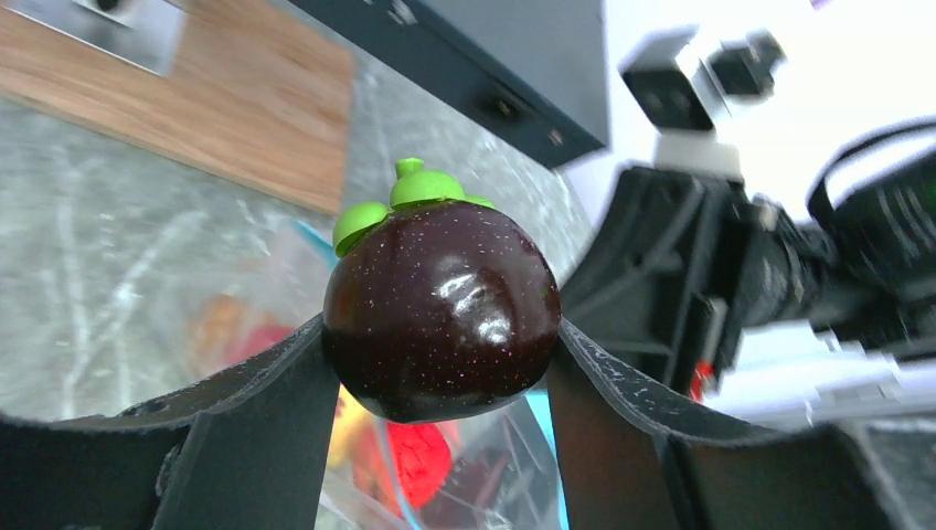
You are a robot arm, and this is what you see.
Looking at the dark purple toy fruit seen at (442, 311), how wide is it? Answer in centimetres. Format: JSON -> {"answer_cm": 6.7}
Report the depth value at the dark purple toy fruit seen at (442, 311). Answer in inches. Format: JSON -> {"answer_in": 4.2}
